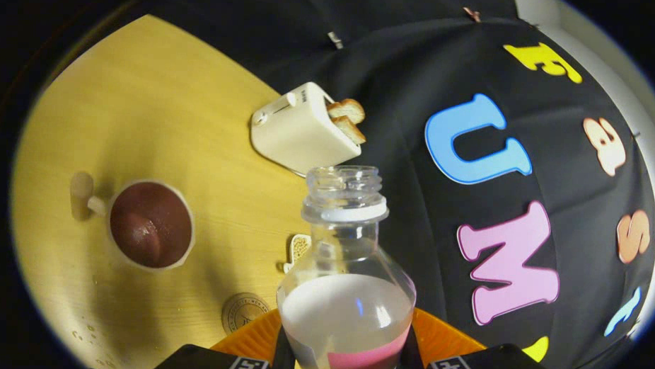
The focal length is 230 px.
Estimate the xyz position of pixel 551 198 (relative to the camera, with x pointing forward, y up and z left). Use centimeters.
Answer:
(43.2, -1.9, -63.9)

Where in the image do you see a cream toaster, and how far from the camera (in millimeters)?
[302,131], 418 millimeters

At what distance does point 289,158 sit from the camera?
0.493 metres

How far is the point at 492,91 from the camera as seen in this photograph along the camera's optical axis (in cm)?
59.5

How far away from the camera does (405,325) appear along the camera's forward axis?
77 millimetres

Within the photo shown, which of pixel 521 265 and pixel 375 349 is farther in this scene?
pixel 521 265

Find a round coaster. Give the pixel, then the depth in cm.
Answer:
(244, 311), 25.2 cm

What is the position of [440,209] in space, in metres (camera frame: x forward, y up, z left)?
(0.590, -0.074, -0.314)

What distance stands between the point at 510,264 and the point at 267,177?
67.4 centimetres

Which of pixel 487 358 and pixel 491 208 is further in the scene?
pixel 491 208

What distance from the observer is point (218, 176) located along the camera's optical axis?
364 mm

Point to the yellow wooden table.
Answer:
(162, 110)

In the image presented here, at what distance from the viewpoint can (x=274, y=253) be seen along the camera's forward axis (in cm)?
38.2

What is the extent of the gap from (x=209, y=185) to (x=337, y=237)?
1.042 feet

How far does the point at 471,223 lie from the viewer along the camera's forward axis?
538mm

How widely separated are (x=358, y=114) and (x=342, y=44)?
2.207ft

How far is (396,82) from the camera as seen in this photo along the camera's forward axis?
777mm

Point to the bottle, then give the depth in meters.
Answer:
(346,286), 0.079 meters

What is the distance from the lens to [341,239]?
0.279 feet

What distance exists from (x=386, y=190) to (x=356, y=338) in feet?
2.090

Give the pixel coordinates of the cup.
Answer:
(151, 224)

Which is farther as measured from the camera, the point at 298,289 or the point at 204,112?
the point at 204,112
